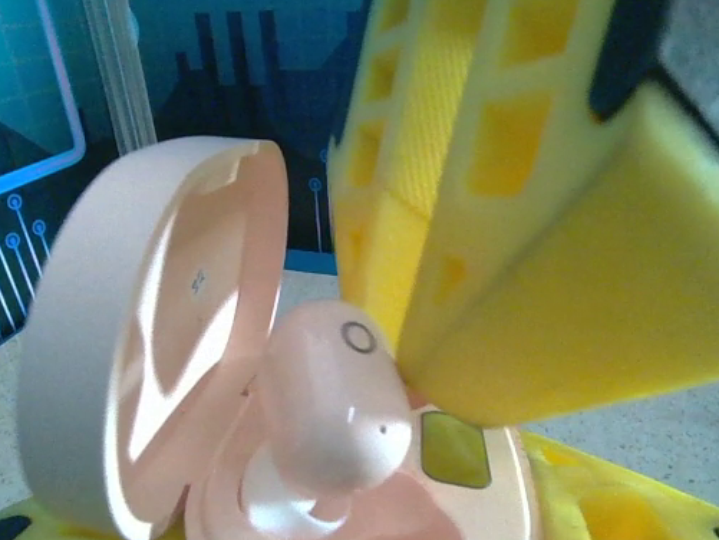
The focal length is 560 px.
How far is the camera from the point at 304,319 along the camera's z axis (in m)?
0.07

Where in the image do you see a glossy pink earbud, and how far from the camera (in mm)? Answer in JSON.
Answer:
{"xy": [333, 411], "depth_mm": 62}

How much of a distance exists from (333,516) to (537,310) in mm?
38

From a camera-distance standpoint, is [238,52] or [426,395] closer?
[426,395]

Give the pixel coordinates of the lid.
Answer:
(161, 375)

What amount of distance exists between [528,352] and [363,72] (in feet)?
0.17

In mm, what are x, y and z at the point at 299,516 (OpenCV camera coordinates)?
(-7, 29, 67)

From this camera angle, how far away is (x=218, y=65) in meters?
0.68

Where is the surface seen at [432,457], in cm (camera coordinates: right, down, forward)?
(1.0, 2.5, 7.4)

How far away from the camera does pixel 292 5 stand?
0.62 m

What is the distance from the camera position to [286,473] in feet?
0.22

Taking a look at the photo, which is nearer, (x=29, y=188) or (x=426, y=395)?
(x=426, y=395)

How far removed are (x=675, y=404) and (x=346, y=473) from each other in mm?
481

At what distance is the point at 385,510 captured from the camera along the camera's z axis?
2.79 inches

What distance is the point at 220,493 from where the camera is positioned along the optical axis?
0.07 metres

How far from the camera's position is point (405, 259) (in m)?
0.07

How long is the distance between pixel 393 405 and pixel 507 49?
3.9 cm

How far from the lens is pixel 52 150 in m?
0.65
